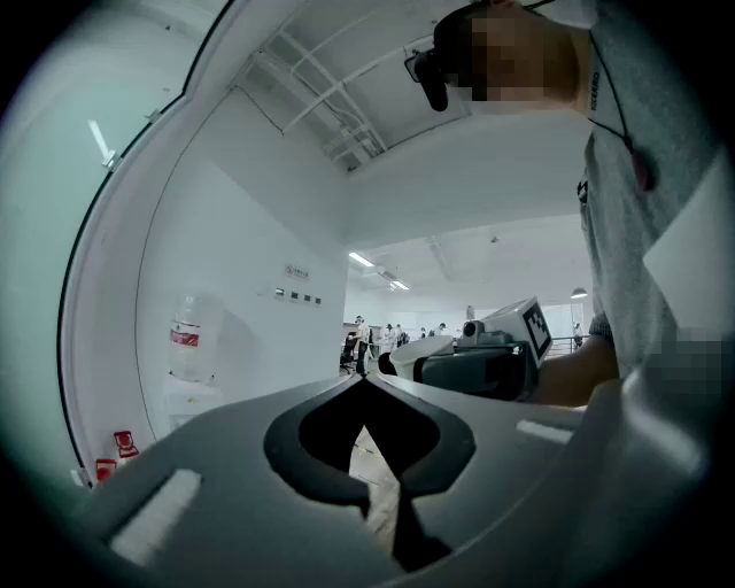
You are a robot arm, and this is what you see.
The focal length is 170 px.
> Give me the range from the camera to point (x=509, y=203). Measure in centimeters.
102.6 centimeters or so.
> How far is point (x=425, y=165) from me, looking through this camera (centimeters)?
The camera is 146.7 centimeters from point (x=425, y=165).
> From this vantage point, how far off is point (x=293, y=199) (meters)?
Around 1.383 meters.
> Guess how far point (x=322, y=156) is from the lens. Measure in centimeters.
I'd estimate 170.0 centimeters.
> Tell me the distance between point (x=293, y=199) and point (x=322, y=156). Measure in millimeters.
Roughly 836 millimeters.
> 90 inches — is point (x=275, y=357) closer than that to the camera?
Yes
